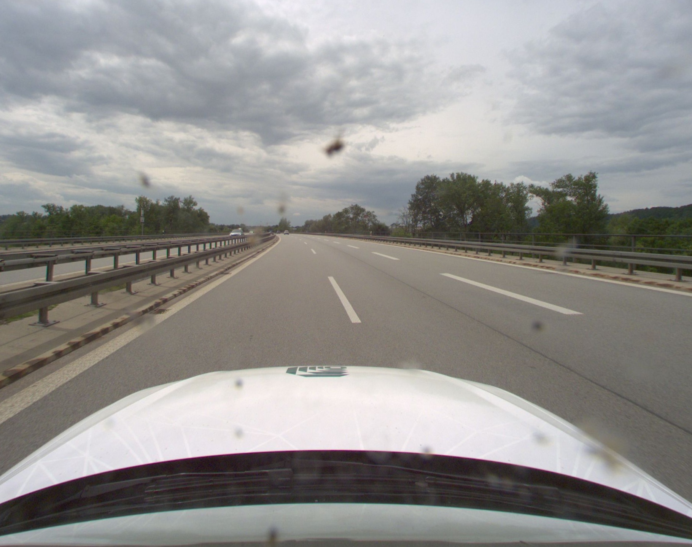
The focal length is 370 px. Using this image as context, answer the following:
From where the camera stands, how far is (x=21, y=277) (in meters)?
8.88

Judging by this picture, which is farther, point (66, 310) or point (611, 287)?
point (611, 287)

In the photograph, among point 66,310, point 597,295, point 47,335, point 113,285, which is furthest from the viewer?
point 597,295

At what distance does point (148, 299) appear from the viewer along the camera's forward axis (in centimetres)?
755

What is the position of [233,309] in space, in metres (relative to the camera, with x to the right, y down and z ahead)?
(-2.19, 0.67, 7.09)

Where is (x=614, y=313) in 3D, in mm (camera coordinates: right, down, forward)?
(4482, 620, 6848)

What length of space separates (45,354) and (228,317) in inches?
106

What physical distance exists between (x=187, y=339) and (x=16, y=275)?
7860 millimetres

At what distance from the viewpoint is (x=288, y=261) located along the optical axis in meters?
18.1

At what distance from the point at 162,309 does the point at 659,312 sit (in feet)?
29.3

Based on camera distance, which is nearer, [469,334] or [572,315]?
[469,334]

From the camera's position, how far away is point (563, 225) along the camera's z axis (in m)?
83.8

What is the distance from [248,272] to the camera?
13402 mm

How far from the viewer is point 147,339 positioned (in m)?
5.16

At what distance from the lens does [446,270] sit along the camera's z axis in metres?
13.6

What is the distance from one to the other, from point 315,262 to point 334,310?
10.2 meters

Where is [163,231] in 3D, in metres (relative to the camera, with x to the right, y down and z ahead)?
(-24.58, -5.46, 47.01)

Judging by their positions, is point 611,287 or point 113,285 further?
point 611,287

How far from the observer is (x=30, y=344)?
4.46 meters

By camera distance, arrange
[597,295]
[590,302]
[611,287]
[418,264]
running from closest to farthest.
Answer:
1. [590,302]
2. [597,295]
3. [611,287]
4. [418,264]

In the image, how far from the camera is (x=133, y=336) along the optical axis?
206 inches

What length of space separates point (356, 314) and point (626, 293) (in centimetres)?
622

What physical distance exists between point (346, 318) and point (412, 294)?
114 inches
